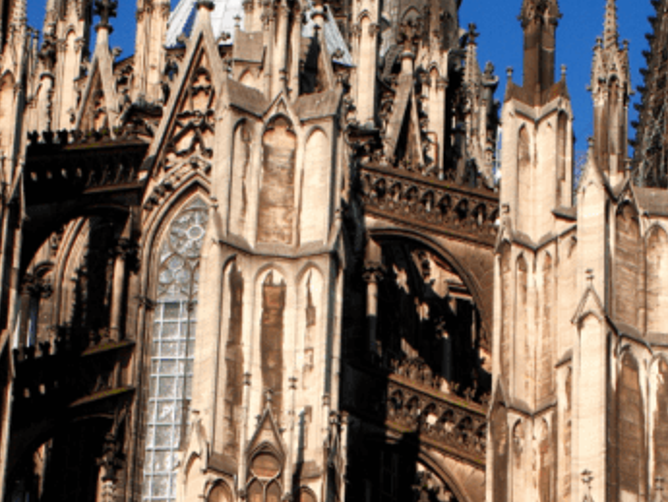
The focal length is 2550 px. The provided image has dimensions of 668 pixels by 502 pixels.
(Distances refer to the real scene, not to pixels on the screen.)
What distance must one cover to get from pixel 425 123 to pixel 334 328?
1983 cm

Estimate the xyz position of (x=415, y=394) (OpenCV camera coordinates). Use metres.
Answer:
(1.54, 2.71, 48.14)

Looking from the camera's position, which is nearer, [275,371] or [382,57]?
[275,371]

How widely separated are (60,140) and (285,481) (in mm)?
11467

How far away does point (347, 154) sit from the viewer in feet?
151

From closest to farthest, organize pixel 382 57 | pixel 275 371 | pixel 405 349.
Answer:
pixel 275 371 < pixel 405 349 < pixel 382 57

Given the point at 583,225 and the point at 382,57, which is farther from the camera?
the point at 382,57

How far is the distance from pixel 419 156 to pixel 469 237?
36.2 ft

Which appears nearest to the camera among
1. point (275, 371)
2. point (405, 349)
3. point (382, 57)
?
point (275, 371)

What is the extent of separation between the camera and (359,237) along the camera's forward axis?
49.3 meters

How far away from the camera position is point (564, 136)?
161 feet

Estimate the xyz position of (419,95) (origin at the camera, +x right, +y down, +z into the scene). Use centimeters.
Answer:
(212, -386, 6340)

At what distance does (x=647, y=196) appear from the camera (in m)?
49.3

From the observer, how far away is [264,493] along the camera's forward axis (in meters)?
42.2

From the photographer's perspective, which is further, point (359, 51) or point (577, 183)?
point (359, 51)

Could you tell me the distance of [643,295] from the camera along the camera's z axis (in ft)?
157

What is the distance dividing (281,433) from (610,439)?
20.7 feet

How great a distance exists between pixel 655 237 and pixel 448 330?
686 cm

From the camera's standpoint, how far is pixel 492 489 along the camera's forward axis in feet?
152

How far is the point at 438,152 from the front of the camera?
62.2 m

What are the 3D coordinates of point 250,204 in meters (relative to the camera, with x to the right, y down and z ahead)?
(-1.47, -0.82, 45.09)

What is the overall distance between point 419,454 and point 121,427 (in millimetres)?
5616

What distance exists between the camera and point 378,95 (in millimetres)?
62451
